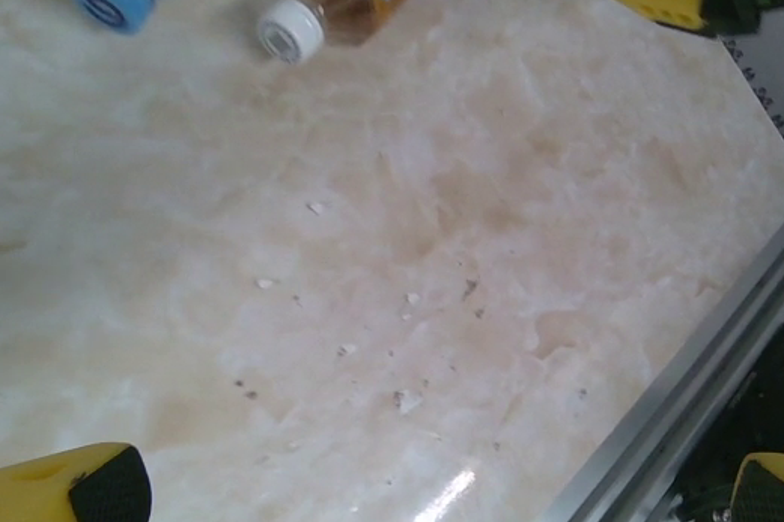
Question: How far is the white bottle cap laterally from where the fingertips are? Reply in plain English.
Answer: 3.0 inches to the left to line up with the white bottle cap.

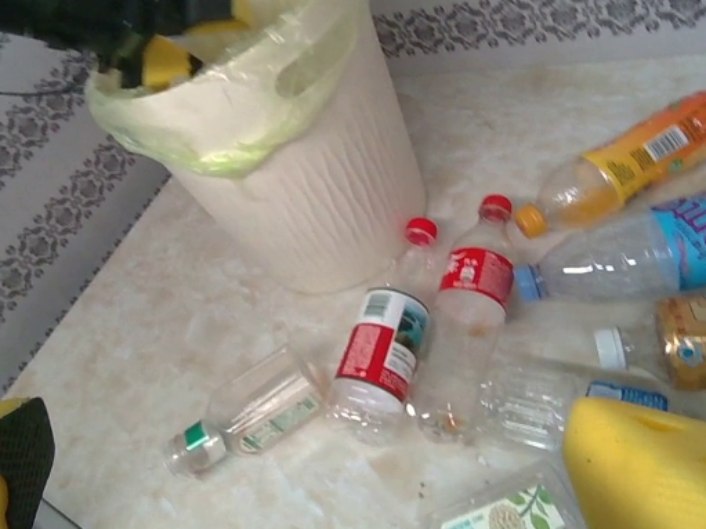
Question: How far is the bin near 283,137 laterally from where the fingertips are? Reply in plain English.
Answer: 0.6 inches to the left to line up with the bin.

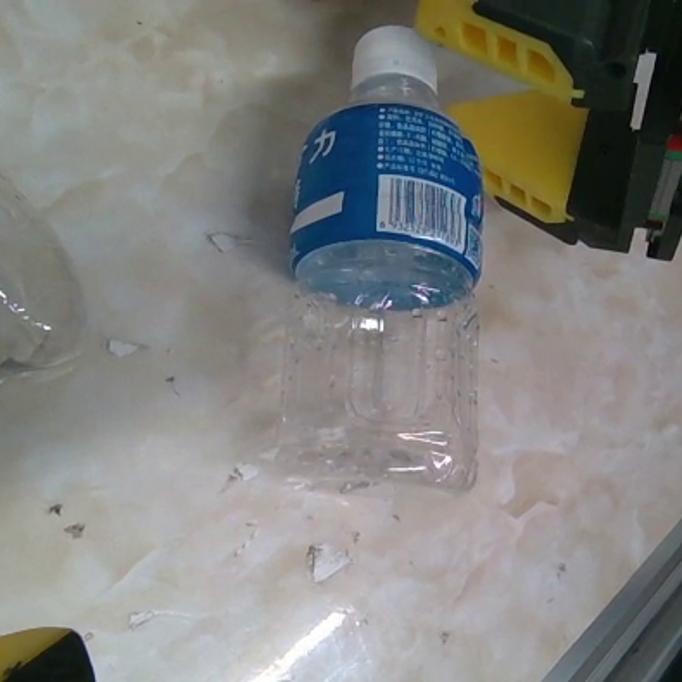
Question: How far is the bottle near 382,349 laterally from where the fingertips are? Reply in plain English.
Answer: 0.7 inches to the left to line up with the bottle near 382,349.

